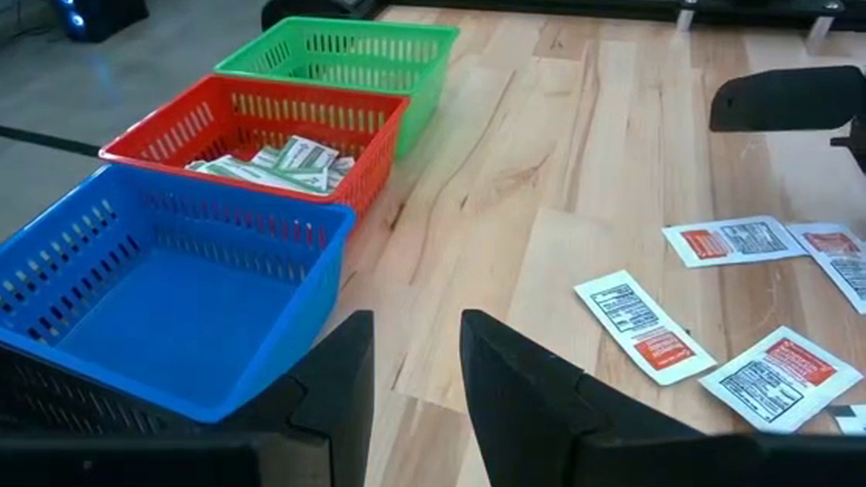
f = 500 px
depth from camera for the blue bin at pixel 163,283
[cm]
28.0 cm
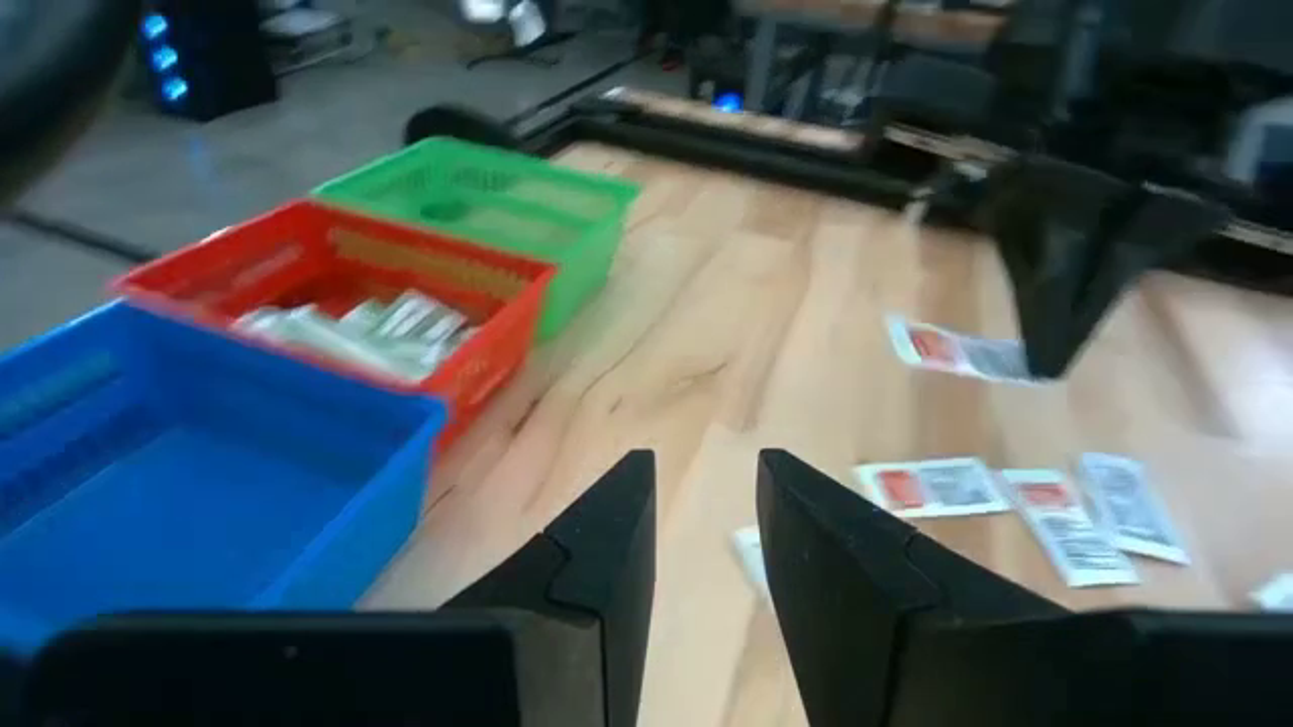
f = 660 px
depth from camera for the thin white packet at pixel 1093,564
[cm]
26.4 cm
